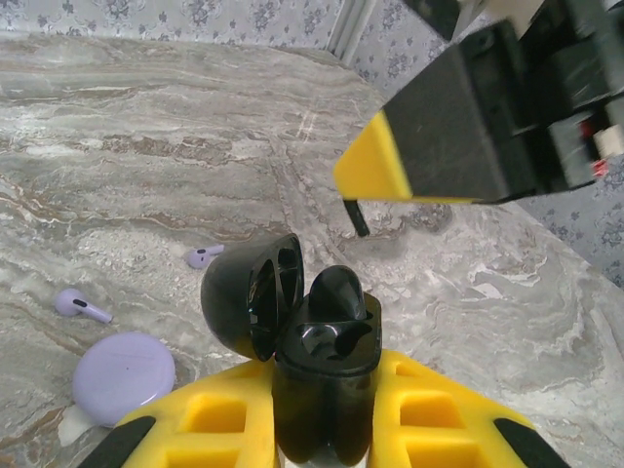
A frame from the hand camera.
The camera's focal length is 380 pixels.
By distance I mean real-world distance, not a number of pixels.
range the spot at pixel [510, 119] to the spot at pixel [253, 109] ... 39.0 centimetres.
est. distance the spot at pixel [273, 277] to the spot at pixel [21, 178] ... 29.6 centimetres.
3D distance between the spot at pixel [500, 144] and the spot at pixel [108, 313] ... 22.8 centimetres.
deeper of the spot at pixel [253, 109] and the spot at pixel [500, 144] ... The spot at pixel [253, 109].
